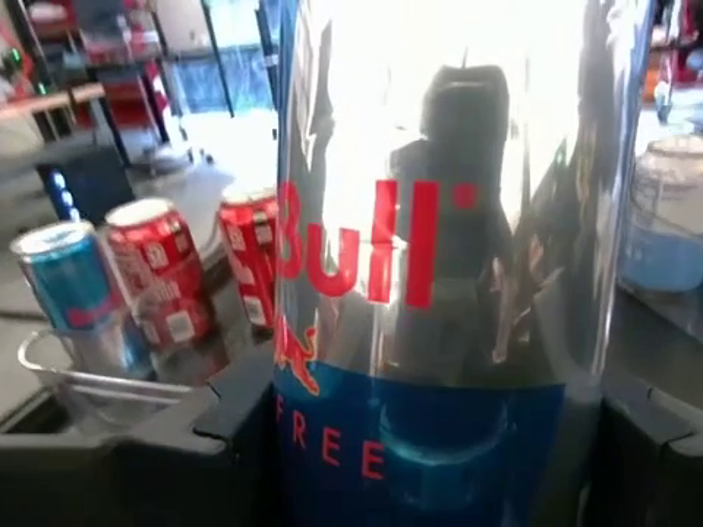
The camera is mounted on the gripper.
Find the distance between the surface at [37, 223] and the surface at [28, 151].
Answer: approximately 470 millimetres
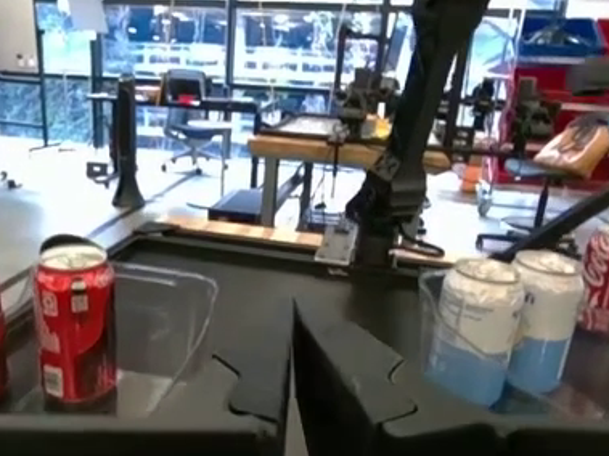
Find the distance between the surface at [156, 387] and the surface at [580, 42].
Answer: approximately 4202 millimetres
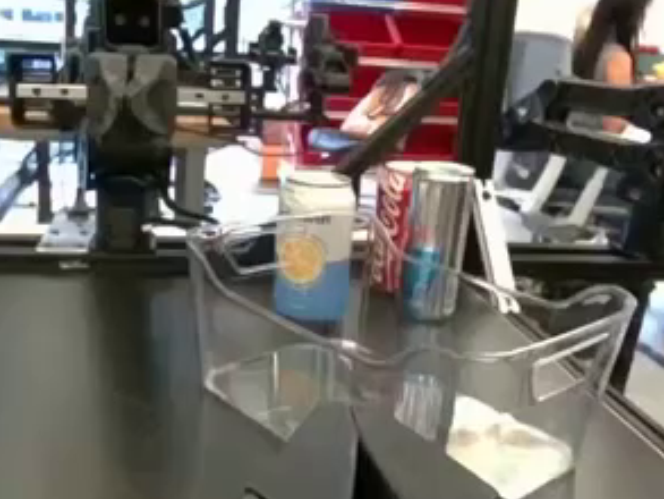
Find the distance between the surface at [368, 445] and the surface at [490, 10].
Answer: approximately 696 millimetres
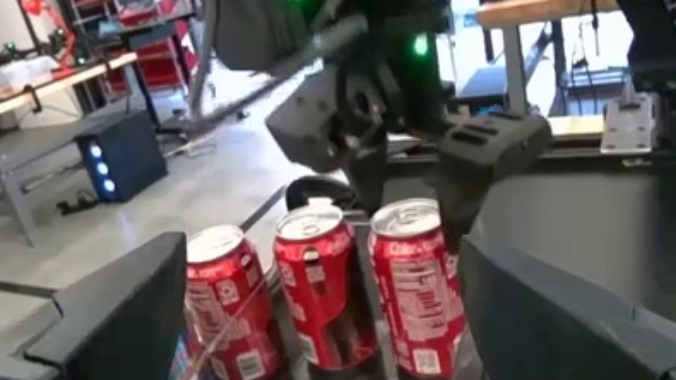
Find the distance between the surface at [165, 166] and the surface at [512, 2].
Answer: approximately 2358 millimetres
